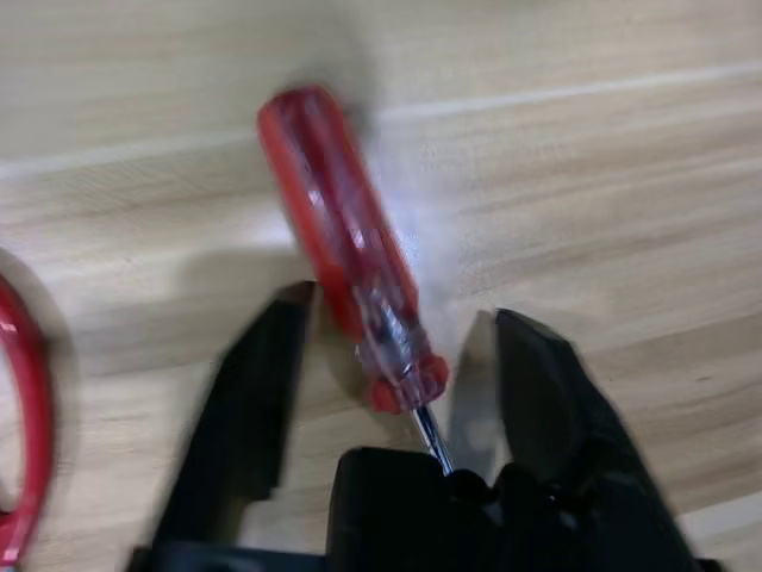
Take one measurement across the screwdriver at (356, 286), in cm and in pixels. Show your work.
True span ≈ 2.1 cm
Endpoints: (326, 299), (406, 265)
Span in the image = √((406 - 326)² + (299 - 265)²) = 87 px
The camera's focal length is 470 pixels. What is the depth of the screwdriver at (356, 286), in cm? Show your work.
Depth = focal length · true span / span in the image = 470 · 2.1 / 87 = 11.3 cm
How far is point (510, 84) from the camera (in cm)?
13.9
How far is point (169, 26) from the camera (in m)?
0.130
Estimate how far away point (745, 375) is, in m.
0.144
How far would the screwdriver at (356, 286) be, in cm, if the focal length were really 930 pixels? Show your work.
Depth = focal length · true span / span in the image = 930 · 2.1 / 87 = 22.4 cm
